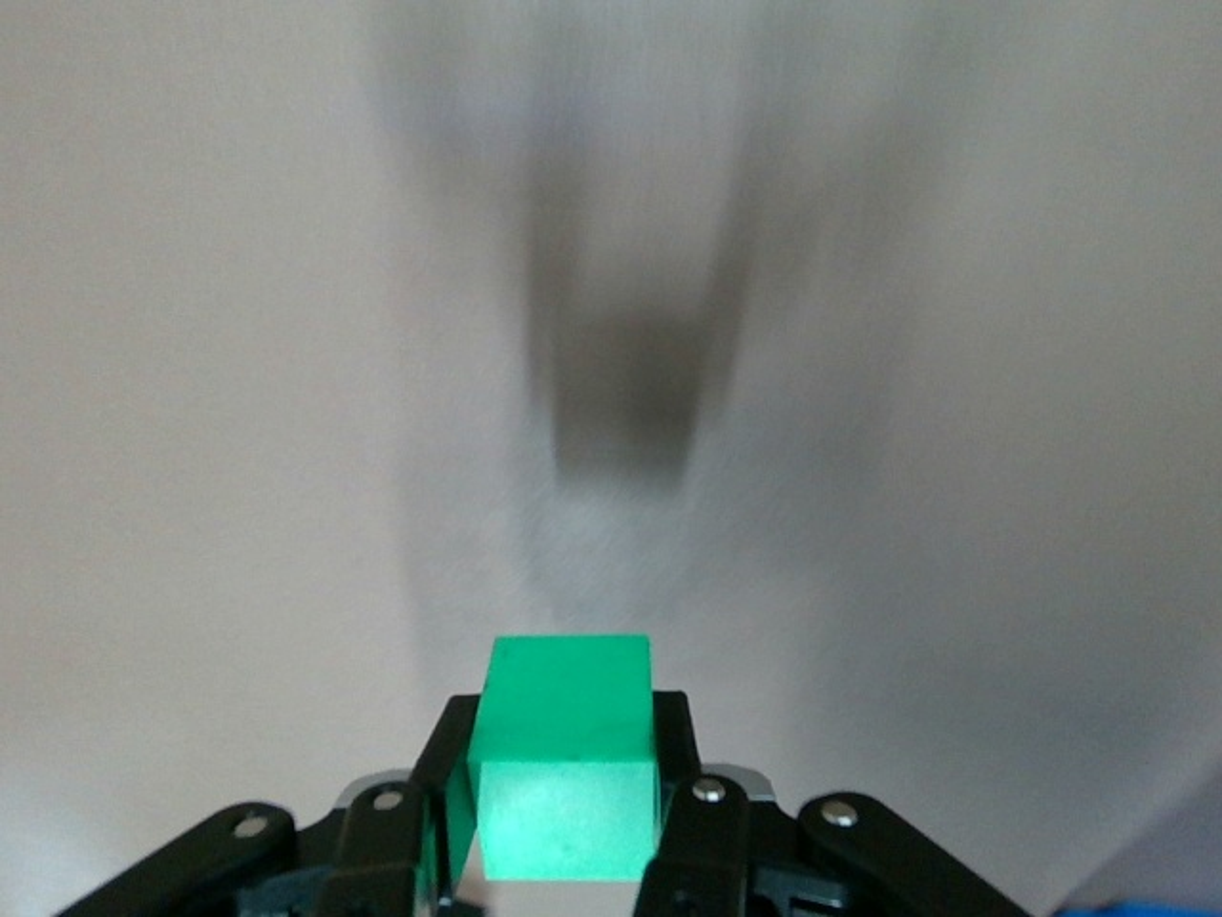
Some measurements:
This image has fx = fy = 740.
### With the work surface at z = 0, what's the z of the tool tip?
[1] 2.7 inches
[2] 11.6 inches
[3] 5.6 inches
1

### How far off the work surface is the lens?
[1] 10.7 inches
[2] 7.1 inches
2

